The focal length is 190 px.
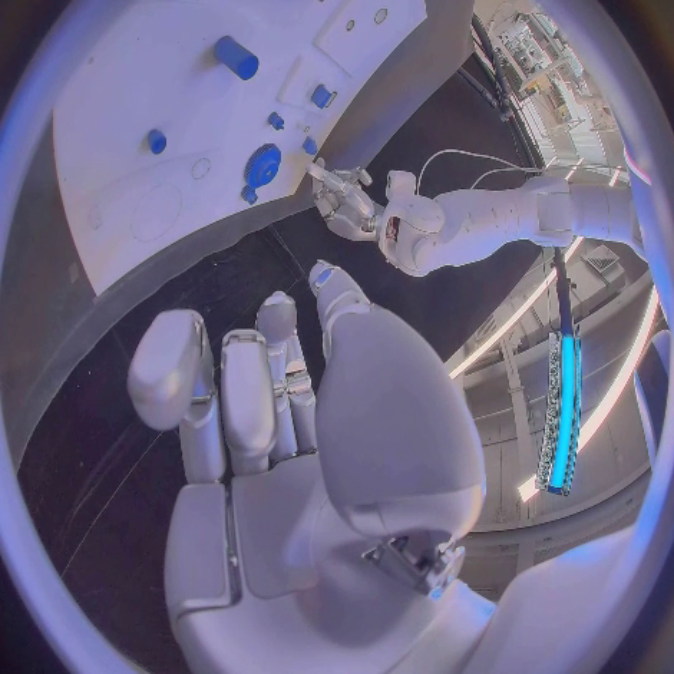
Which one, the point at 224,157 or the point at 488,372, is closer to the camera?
the point at 224,157

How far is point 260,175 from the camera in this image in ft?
0.75

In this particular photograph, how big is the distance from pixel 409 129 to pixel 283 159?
58.0cm

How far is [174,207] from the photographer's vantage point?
0.16 metres

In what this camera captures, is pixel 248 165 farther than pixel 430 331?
No

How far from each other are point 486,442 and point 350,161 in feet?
9.11

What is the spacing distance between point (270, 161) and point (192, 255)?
6.85 inches

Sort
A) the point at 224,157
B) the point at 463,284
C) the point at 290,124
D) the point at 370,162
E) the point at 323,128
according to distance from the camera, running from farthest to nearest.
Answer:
the point at 463,284 → the point at 370,162 → the point at 323,128 → the point at 290,124 → the point at 224,157

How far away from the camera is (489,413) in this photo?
1942 millimetres

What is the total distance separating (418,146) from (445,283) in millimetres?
585

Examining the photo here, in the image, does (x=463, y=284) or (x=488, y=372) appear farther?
(x=488, y=372)

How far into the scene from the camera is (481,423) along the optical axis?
6.591ft

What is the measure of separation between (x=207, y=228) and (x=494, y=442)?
9.687 ft

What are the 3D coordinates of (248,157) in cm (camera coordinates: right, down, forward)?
(-11.7, -19.5, 20.2)

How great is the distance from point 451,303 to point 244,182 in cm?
108.3

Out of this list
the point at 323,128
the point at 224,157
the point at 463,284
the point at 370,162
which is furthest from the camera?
the point at 463,284

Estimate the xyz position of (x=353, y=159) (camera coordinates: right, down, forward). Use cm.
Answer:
(5.3, -43.8, 50.4)

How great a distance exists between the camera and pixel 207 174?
6.59 inches

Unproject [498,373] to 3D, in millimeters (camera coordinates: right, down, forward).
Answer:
(2256, 406, 2149)

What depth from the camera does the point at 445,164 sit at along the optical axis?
563mm

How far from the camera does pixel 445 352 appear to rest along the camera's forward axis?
1.10 meters

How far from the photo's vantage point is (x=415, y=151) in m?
0.57

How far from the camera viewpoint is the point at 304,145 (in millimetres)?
273
